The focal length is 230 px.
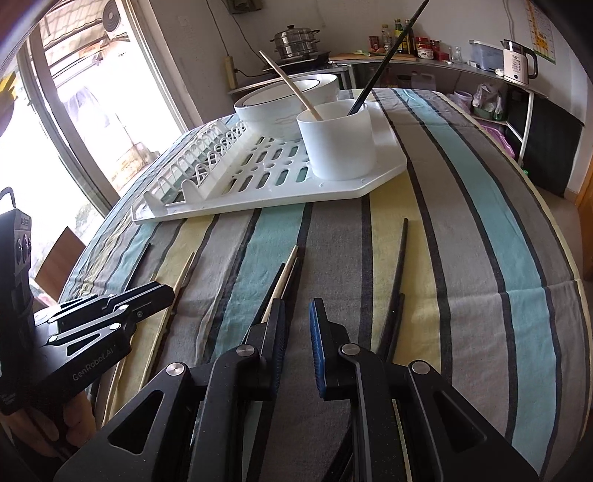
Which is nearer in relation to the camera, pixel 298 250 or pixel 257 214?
pixel 298 250

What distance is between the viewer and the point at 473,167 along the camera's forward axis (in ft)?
0.60

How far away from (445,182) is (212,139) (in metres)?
0.39

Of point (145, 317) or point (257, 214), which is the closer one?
point (145, 317)

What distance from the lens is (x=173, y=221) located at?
255mm

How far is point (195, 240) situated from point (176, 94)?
1.19 m

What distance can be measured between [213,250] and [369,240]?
137 millimetres

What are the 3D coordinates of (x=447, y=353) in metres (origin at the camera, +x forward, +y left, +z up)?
(0.100, -0.088, -0.060)

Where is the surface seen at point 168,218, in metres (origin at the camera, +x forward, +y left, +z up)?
(0.243, 0.151, 0.037)

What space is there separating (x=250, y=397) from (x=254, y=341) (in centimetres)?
2.5

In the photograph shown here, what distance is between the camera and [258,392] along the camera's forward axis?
0.205 ft

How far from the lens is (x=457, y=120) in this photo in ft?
0.84

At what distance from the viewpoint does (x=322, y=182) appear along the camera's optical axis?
0.20m

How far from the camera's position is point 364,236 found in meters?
0.17

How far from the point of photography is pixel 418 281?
0.13 m

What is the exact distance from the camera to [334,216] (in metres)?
0.19

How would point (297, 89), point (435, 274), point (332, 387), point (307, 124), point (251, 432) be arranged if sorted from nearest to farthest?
point (332, 387) < point (251, 432) < point (435, 274) < point (307, 124) < point (297, 89)

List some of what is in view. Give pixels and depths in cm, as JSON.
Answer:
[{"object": "wooden chopstick", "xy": [284, 274], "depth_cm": 16.1}]
